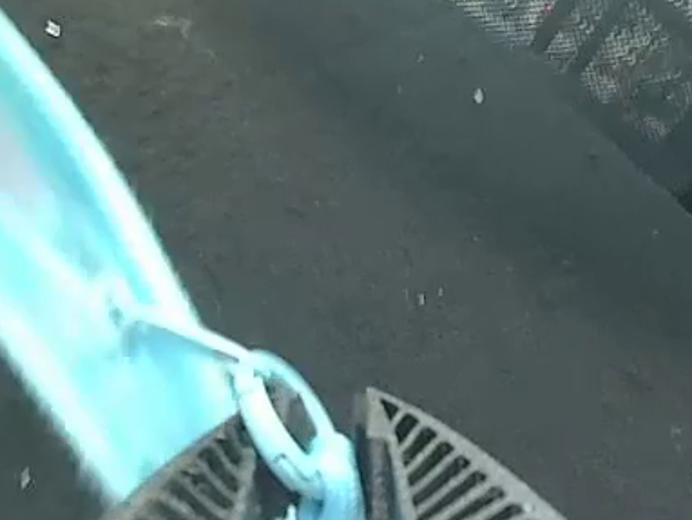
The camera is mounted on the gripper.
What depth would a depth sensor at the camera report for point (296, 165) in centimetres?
40.7

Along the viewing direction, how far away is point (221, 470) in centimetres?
11.4

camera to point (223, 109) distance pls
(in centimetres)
41.3

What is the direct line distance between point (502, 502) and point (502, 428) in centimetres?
26.5

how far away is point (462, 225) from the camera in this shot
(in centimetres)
41.7

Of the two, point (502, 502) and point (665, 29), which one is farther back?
point (665, 29)

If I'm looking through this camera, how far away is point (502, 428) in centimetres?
35.9

